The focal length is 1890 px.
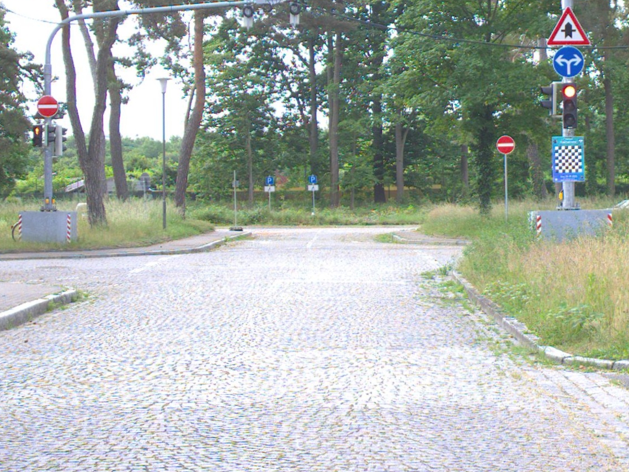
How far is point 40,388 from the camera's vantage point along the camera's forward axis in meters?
15.1

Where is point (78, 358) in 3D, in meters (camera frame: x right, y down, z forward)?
(-2.22, 1.15, 17.93)

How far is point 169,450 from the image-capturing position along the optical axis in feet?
36.2

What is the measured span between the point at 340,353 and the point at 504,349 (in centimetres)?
210

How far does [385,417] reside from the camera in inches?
495

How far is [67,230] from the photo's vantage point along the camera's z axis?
5250 cm

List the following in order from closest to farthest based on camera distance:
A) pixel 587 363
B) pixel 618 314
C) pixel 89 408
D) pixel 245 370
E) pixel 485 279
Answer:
pixel 89 408 → pixel 245 370 → pixel 587 363 → pixel 618 314 → pixel 485 279

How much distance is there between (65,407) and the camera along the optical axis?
43.8 ft

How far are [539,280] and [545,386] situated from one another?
960cm

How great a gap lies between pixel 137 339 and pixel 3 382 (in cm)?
441

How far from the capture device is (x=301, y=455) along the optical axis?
10.7 metres

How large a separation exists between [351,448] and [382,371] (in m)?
4.81

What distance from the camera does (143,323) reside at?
74.7ft

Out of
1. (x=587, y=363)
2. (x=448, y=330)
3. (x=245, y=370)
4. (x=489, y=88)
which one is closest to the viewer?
(x=245, y=370)

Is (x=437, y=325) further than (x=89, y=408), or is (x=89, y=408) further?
(x=437, y=325)

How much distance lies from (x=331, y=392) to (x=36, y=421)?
7.91ft

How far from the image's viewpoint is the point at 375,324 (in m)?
21.9

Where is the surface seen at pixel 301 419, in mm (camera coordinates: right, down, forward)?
(-86, 1202, 12489)

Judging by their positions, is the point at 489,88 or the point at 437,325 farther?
the point at 489,88

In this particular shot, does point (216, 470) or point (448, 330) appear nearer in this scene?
point (216, 470)

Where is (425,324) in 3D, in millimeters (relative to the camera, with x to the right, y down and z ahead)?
(1293, 1034, 22093)

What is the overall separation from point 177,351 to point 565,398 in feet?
16.1

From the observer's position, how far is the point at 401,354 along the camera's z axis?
17.6 metres
